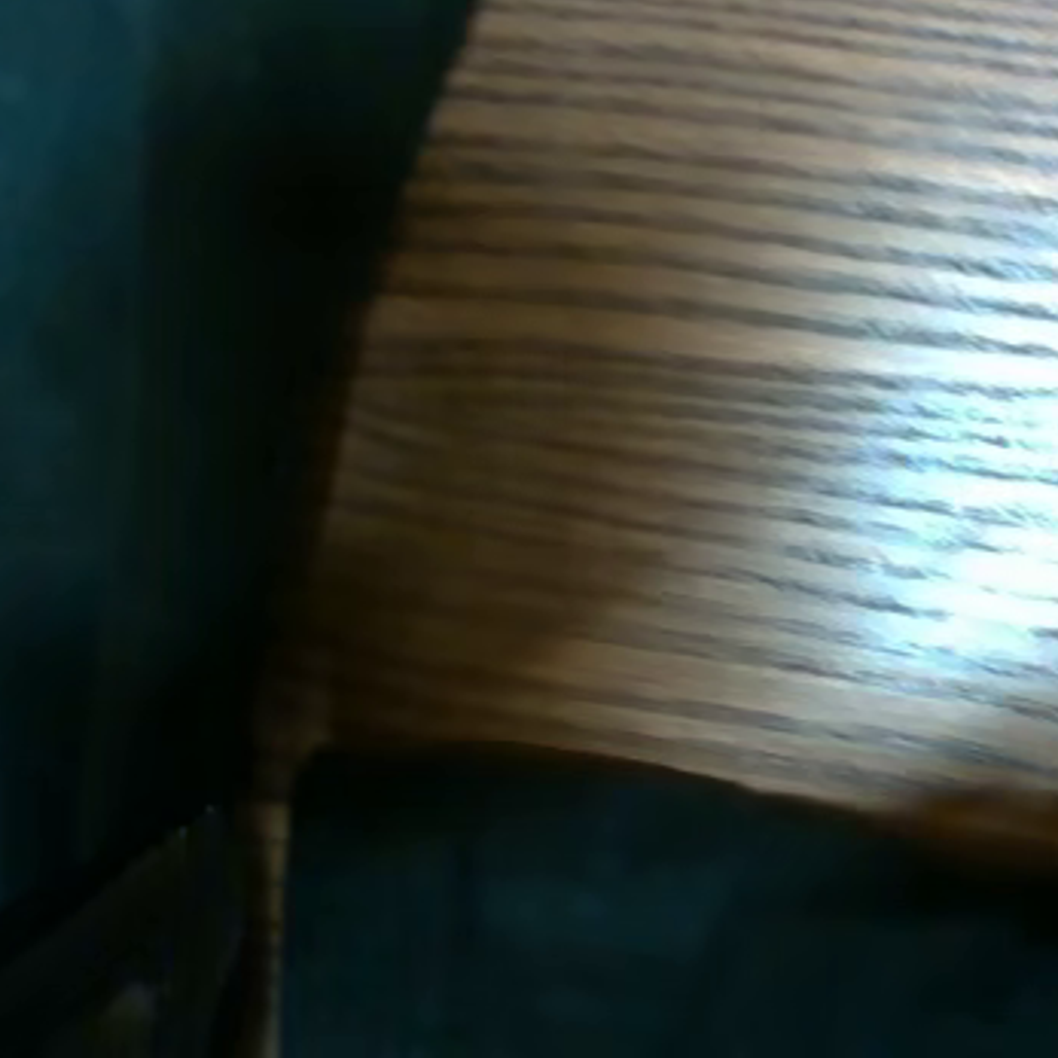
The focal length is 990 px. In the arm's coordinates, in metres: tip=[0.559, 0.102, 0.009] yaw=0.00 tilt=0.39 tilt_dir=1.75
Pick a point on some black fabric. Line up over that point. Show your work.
Black fabric: pixel (47, 160)
Going straight down, the gripper lands at: (662, 823)
Offset right in the image: about -0.056 m
Offset up in the image: about 0.066 m
Image right, in the arm's axes = (cos(yaw), sin(yaw)) = (cos(0.00), sin(0.00)) = (1.000, 0.000)
Image up, in the arm's axes = (-sin(yaw), cos(yaw)) = (0.000, 1.000)
Move = offset right * image right + offset up * image up = -0.056 * (1.000, 0.000) + 0.066 * (0.000, 1.000) = (-0.056, 0.066) m
Goal = tip + move = (0.559, 0.102) + (-0.056, 0.066) = (0.503, 0.168) m
Length of the move = sqrt((-0.056)^2 + 0.066^2) = 0.087 m
Lined up already (within 0.02 m)? 0.087 >= 0.02, so no
